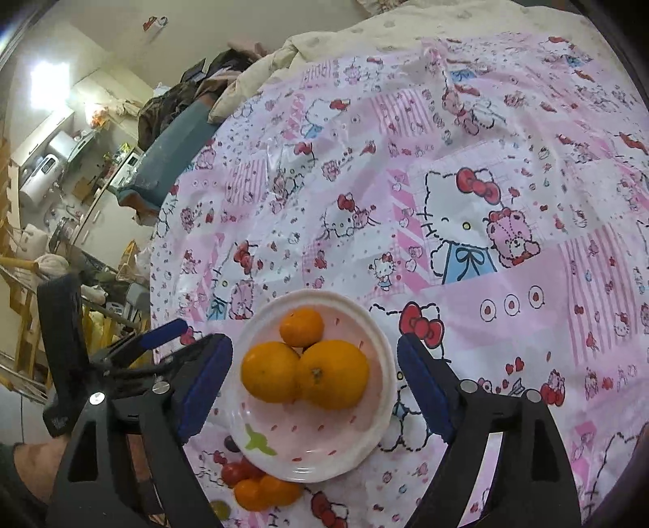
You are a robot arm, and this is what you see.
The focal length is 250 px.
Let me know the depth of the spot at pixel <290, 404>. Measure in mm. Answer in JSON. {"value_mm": 237}
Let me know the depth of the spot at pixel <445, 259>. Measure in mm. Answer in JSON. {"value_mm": 208}
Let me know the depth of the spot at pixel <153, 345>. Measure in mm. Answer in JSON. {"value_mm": 207}
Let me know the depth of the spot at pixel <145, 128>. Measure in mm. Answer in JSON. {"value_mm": 635}
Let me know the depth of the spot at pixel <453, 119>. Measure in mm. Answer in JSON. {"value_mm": 240}
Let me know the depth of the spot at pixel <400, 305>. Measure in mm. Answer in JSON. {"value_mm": 216}
